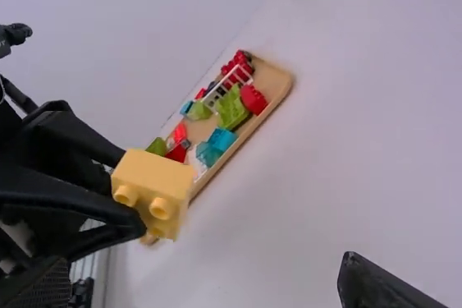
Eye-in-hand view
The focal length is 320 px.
**So is the held yellow block at (154, 187) left of the fingers, or right of them? Answer in a sentence.**
It's left for the held yellow block at (154, 187).

**In the wrist-mounted camera's picture, how far above or below the tool's aim does the held yellow block at (154, 187) appear? Answer in a sentence.**
Jog 0.3 cm up.

**how far ahead of the gripper tips is the held yellow block at (154, 187) along its axis
Tell me briefly.**
About 4.3 cm.

